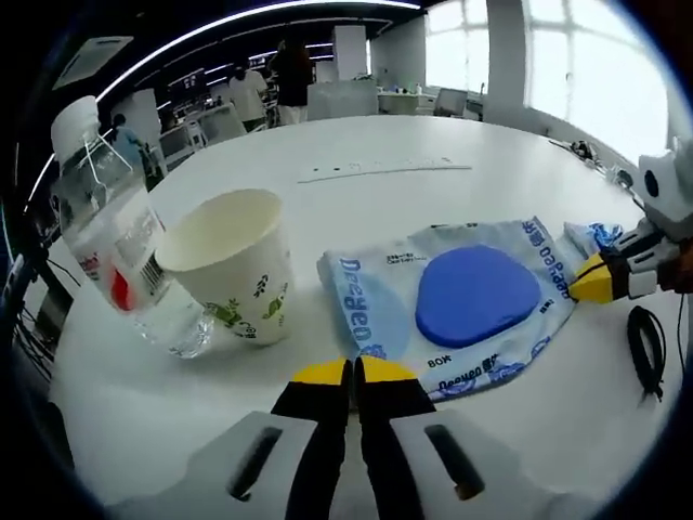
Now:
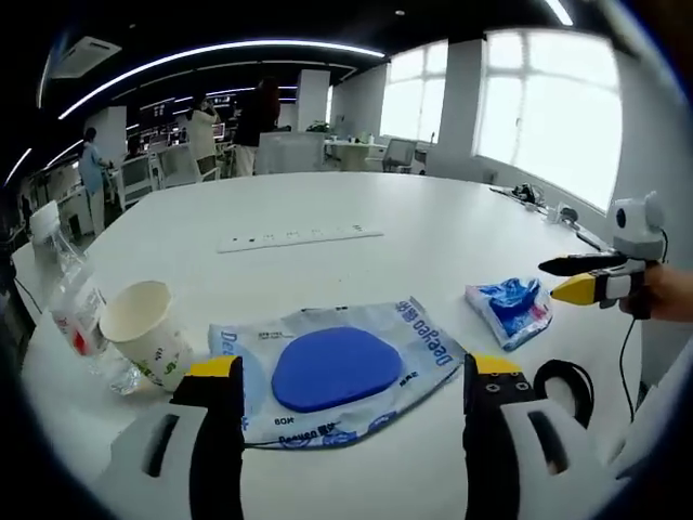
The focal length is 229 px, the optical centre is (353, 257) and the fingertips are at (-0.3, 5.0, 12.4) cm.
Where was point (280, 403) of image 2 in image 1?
[430, 340]
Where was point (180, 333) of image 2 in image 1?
[290, 254]
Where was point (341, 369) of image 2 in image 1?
[491, 292]
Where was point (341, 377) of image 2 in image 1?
[494, 300]
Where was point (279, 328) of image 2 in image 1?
[409, 249]
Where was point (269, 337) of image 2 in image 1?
[399, 260]
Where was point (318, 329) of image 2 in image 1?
[453, 248]
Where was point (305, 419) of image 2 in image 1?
[465, 355]
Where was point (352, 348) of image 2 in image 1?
[493, 269]
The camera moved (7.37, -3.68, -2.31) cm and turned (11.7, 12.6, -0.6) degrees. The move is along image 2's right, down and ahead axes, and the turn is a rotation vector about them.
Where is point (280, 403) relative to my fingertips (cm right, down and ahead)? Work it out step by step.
Match in image 1: (430, 340)
Lens distortion: too large to triangulate
Depth ≈ 14.1 cm
Right of the camera ≈ -5.5 cm
Down from the camera ≈ 11.0 cm
From the fingertips = (right, down, depth) − fingertips = (-5.5, 11.0, 14.1) − (-0.3, 5.0, 12.4) = (-5.2, 6.0, 1.7) cm
Between the fingers? no
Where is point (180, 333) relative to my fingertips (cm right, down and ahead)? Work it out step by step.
Match in image 1: (290, 254)
Lens distortion: too large to triangulate
Depth ≈ 13.6 cm
Right of the camera ≈ -13.8 cm
Down from the camera ≈ 6.0 cm
From the fingertips = (right, down, depth) − fingertips = (-13.8, 6.0, 13.6) − (-0.3, 5.0, 12.4) = (-13.5, 1.0, 1.2) cm
Between the fingers? no
